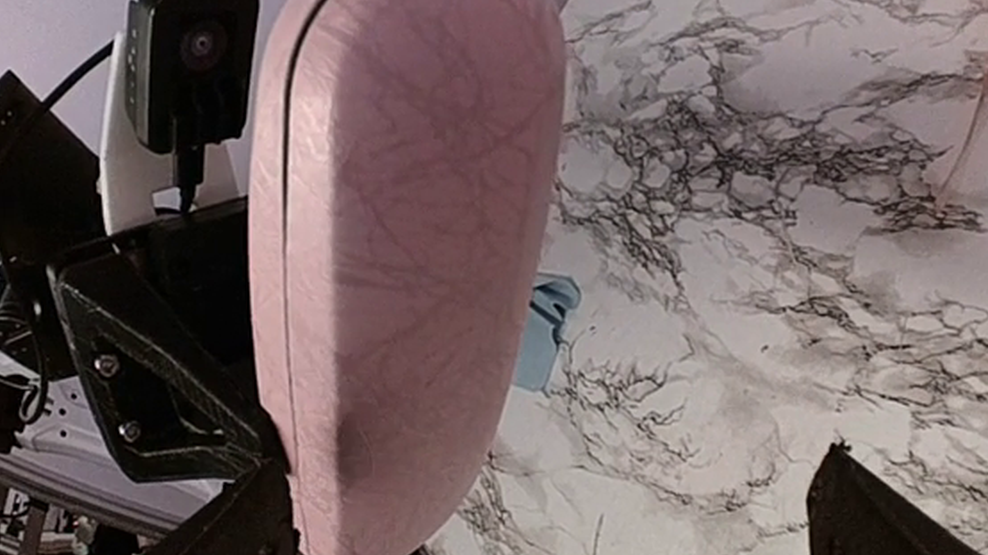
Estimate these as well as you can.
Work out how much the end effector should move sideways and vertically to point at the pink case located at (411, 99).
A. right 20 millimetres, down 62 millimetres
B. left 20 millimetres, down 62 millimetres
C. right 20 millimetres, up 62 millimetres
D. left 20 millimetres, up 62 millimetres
D
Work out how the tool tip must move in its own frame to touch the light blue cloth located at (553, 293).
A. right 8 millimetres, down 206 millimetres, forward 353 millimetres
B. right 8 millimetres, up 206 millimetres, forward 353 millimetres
A
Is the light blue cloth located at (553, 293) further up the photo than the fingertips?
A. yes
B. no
A
